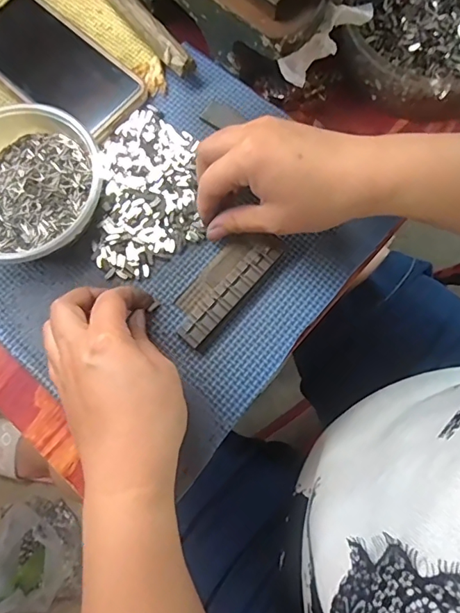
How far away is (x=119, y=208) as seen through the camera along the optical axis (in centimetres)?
34.6

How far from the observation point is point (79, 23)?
393 mm

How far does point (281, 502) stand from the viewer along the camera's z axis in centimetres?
45.1

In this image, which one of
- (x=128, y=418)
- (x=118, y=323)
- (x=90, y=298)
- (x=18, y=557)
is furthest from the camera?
(x=18, y=557)

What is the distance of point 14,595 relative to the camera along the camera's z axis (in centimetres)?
80.5

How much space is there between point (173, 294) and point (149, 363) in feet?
0.267

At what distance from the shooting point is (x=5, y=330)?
13.10 inches

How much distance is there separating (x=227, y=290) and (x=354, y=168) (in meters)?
0.115

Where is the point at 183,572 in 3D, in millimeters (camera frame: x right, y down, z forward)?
(-27, 152, 273)

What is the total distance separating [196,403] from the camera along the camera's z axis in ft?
1.043

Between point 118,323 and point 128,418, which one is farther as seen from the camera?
point 118,323

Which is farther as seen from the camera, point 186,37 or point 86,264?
point 186,37

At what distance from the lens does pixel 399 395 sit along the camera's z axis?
16.02 inches

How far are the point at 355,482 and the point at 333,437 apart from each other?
8.1 centimetres

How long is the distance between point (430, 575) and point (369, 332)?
30.2 cm

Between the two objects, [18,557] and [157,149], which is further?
[18,557]

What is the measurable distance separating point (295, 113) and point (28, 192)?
218 millimetres

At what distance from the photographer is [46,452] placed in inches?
12.68

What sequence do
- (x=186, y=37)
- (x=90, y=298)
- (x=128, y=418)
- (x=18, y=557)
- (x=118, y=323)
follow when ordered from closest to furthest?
(x=128, y=418)
(x=118, y=323)
(x=90, y=298)
(x=186, y=37)
(x=18, y=557)

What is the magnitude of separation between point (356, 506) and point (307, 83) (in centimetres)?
30.1

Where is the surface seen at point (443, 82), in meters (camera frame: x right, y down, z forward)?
(0.157, -0.165, 0.344)

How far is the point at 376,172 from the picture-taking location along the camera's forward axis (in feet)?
0.884

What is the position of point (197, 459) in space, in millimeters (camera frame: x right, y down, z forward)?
(-22, 100, 312)
